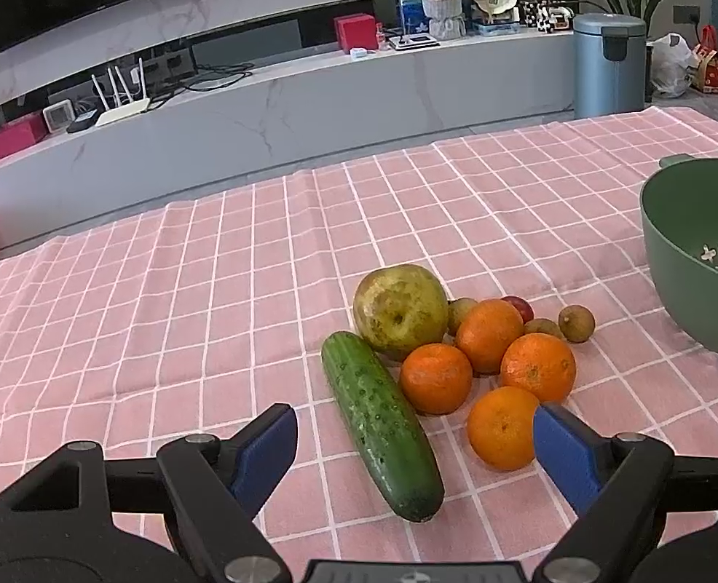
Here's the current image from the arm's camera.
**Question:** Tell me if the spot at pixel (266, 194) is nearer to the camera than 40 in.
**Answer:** Yes

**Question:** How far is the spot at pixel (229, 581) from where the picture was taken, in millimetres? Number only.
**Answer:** 61

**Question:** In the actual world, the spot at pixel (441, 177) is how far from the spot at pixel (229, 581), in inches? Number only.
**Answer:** 23.6

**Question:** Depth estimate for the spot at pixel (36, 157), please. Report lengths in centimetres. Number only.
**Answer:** 170.3

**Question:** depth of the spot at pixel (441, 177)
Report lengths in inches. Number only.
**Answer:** 24.6

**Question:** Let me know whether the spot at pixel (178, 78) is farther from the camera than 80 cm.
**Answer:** Yes

